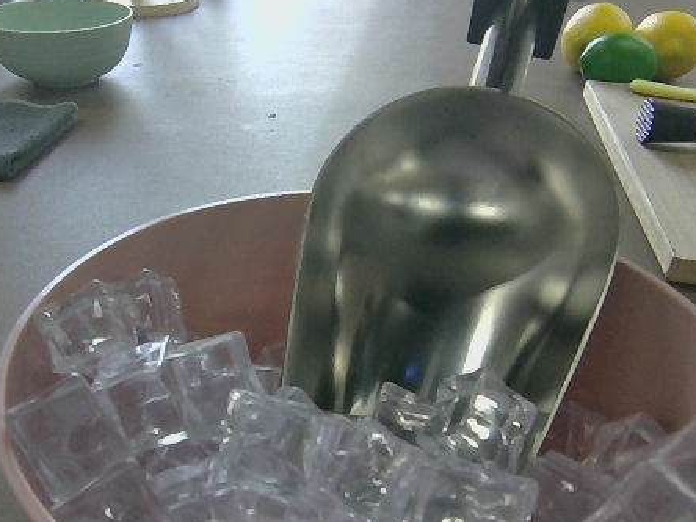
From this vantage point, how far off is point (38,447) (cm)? 17.0 centimeters.
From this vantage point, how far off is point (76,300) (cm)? 21.9 centimeters.
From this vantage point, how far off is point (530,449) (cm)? 20.8 centimeters.
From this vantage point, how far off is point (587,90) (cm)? 68.4 centimeters.
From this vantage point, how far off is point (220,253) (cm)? 27.5 centimeters.
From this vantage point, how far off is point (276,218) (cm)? 28.1 centimeters.
